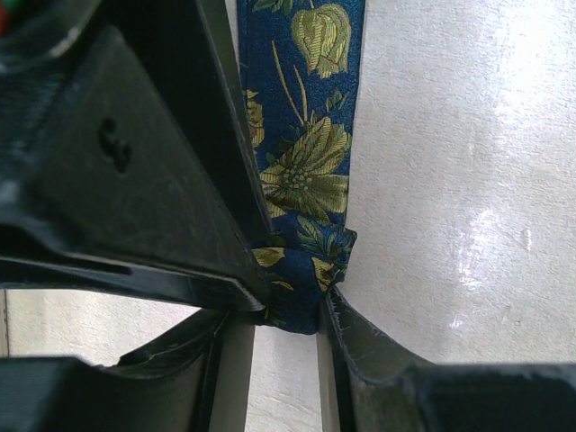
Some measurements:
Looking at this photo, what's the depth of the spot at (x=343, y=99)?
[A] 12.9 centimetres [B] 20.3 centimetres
A
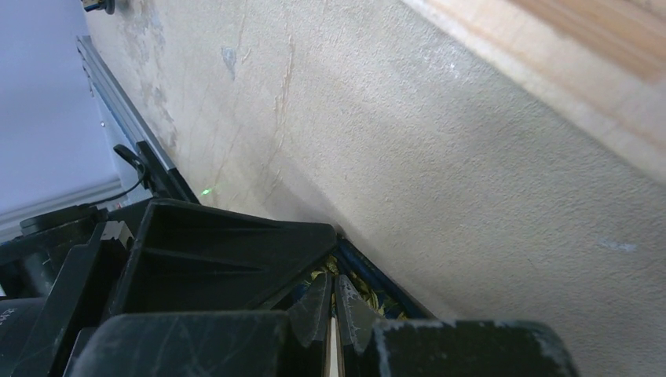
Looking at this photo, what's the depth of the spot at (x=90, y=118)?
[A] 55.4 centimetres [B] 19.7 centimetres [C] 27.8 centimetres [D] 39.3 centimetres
A
